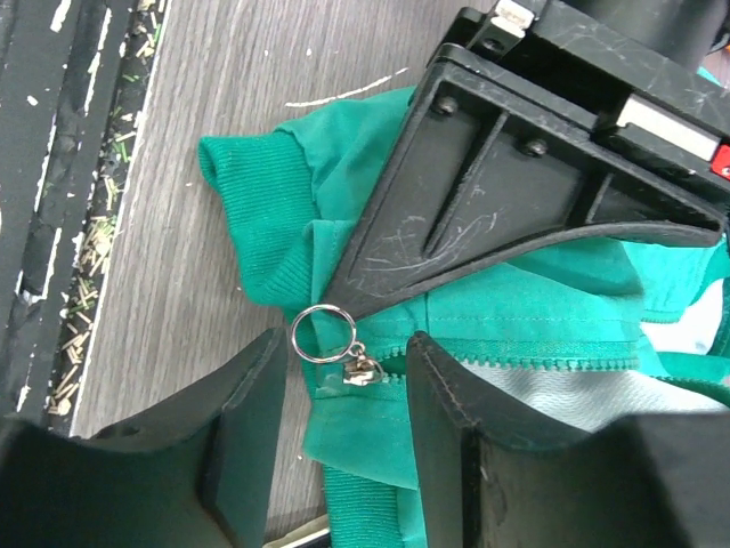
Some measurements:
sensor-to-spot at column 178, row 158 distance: 8.6 in
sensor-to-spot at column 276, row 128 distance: 8.6 in
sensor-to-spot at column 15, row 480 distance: 1.4 in
